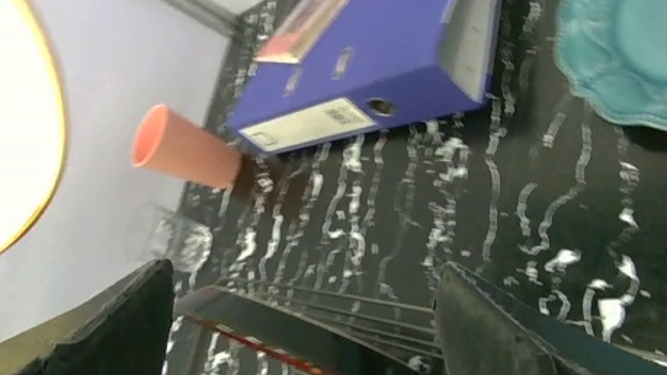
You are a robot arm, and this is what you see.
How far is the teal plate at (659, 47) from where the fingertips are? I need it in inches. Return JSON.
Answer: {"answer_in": 14}
